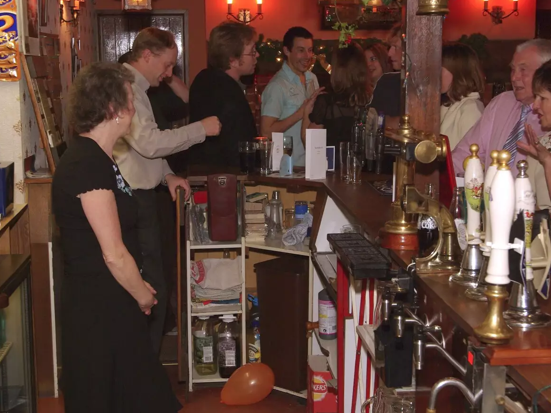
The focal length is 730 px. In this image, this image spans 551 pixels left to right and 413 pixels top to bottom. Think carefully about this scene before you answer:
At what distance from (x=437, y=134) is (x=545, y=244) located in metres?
1.00

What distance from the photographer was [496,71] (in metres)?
9.24

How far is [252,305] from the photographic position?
4.54 m

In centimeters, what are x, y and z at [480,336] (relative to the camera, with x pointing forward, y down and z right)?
(154, 27, 43)

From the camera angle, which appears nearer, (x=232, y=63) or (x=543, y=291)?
(x=543, y=291)

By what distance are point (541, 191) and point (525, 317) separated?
55.9 inches

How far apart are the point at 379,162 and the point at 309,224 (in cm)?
55

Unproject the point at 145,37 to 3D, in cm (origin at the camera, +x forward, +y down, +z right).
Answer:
(408, -94, -72)

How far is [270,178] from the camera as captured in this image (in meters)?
4.22

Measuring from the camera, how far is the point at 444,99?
4.46m

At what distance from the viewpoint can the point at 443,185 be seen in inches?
100

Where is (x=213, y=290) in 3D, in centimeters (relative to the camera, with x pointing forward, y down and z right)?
(430, 49, -36)

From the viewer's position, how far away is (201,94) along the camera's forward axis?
4648mm

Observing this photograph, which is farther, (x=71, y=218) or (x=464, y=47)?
(x=464, y=47)

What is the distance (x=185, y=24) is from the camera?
936cm

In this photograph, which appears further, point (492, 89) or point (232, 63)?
point (492, 89)

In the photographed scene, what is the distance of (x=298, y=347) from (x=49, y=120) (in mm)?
1982

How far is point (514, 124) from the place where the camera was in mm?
3407

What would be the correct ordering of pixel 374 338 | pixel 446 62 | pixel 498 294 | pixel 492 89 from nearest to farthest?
1. pixel 498 294
2. pixel 374 338
3. pixel 446 62
4. pixel 492 89

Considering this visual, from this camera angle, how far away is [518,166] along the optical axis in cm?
163

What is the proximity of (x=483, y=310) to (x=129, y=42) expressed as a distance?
325 inches

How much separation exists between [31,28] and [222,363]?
7.58 feet

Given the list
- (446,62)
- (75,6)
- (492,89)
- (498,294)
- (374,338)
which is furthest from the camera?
(492,89)
